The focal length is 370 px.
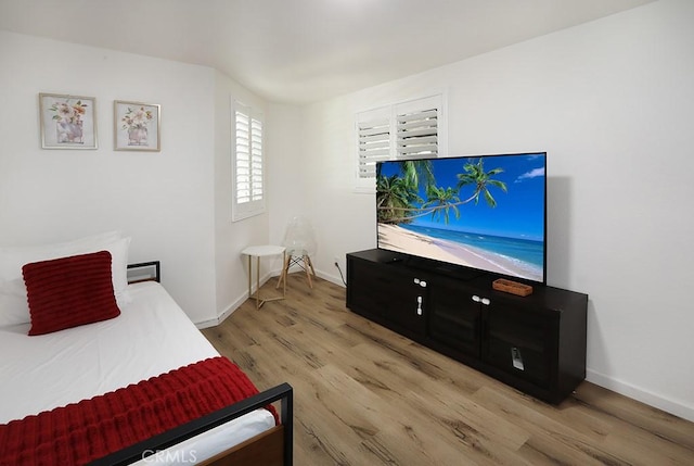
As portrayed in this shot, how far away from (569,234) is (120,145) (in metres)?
3.47

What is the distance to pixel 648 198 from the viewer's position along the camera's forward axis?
2.22 m

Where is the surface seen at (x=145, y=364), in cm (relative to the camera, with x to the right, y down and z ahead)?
(-95, 62, 174)

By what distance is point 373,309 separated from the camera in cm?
353

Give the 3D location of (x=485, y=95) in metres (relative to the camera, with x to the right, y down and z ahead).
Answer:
(1.13, -1.13, 3.01)

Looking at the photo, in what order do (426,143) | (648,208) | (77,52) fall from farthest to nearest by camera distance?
(426,143) → (77,52) → (648,208)

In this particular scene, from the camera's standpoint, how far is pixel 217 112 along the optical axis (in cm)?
339

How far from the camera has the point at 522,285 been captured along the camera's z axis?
2.50m

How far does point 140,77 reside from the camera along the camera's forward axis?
2.99 meters

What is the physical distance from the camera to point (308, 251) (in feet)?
16.7

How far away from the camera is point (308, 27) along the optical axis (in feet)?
8.15

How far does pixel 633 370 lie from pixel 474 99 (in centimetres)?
225

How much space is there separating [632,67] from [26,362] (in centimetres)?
368

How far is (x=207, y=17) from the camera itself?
232 centimetres

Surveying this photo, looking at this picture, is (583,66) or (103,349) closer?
(103,349)

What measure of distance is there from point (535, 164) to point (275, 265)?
11.9 ft

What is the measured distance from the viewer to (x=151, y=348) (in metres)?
1.90

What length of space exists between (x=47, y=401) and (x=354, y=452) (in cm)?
137

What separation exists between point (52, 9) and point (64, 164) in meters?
1.07

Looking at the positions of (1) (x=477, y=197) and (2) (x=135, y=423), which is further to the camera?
(1) (x=477, y=197)

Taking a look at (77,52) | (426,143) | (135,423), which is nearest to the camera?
(135,423)

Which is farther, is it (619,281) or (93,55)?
(93,55)

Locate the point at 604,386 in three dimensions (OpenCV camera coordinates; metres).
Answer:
(1.71, 1.01, 2.44)
